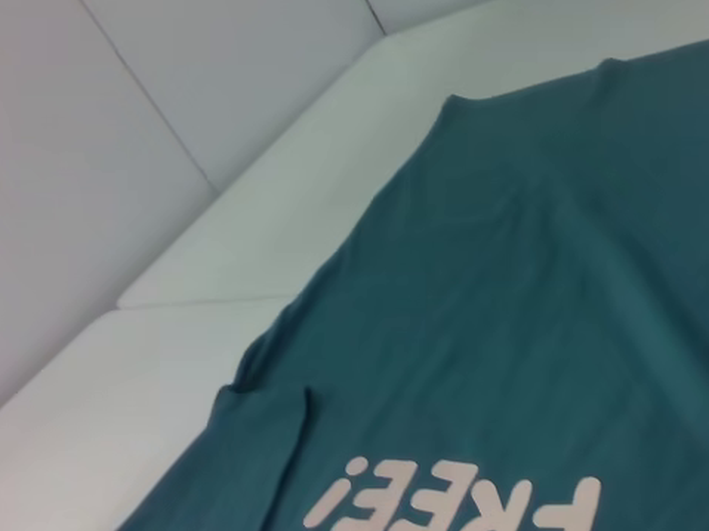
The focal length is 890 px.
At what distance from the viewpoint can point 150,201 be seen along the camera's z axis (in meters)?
1.077

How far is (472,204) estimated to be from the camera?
2.372ft

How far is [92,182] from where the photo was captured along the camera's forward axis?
102.6 cm

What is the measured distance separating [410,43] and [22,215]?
56.9cm

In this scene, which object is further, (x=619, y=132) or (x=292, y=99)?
(x=292, y=99)

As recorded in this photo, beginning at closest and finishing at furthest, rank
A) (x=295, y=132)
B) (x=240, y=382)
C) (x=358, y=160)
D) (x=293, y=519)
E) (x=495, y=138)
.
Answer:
(x=293, y=519)
(x=240, y=382)
(x=495, y=138)
(x=358, y=160)
(x=295, y=132)

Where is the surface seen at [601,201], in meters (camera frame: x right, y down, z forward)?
(0.172, -0.044, 0.614)

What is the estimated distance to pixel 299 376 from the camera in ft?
2.141

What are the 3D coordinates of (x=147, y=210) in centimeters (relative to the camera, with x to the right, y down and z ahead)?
(-24.3, -6.5, 107.3)

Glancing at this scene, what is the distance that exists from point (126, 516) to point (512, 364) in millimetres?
294

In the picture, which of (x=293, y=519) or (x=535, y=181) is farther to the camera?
(x=535, y=181)

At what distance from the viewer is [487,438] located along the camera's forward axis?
19.00 inches

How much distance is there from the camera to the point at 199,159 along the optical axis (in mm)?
1125

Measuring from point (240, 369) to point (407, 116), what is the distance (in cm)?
42.0

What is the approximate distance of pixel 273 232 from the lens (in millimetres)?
933

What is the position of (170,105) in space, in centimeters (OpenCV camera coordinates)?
(-22.2, -19.4, 109.9)

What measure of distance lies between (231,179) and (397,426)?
68.0 cm

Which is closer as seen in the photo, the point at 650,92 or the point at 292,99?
the point at 650,92

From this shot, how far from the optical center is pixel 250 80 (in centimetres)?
118.4

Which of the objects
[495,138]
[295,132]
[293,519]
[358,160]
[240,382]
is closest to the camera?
[293,519]

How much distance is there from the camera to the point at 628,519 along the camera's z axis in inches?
15.28

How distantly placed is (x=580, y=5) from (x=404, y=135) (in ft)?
0.828

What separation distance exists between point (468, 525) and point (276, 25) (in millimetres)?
913
